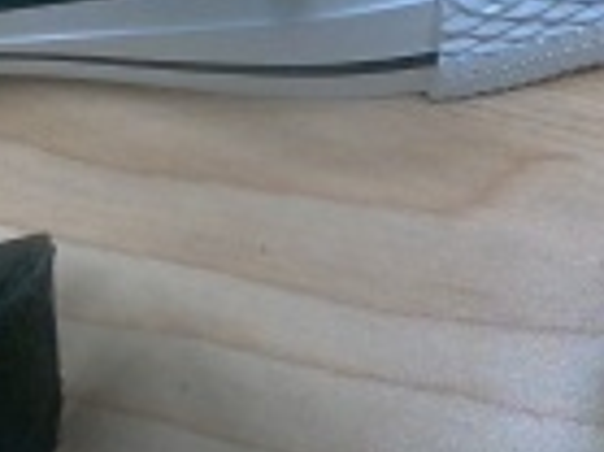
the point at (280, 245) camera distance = 5 inches
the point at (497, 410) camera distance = 4 inches
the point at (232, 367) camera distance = 4 inches
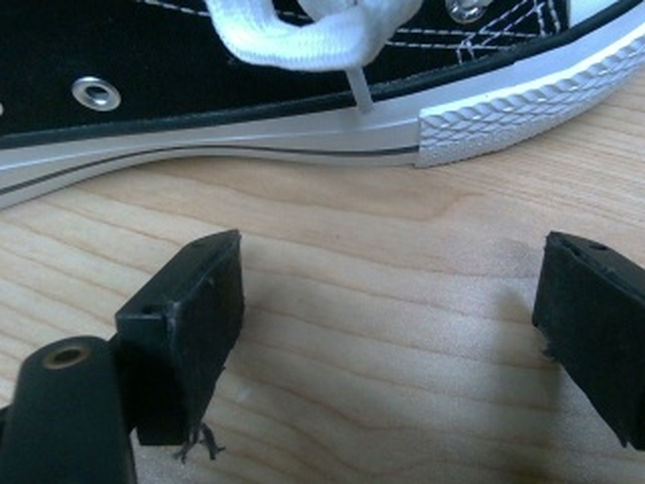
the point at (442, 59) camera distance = 4 inches
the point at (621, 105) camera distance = 5 inches
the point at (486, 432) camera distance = 4 inches
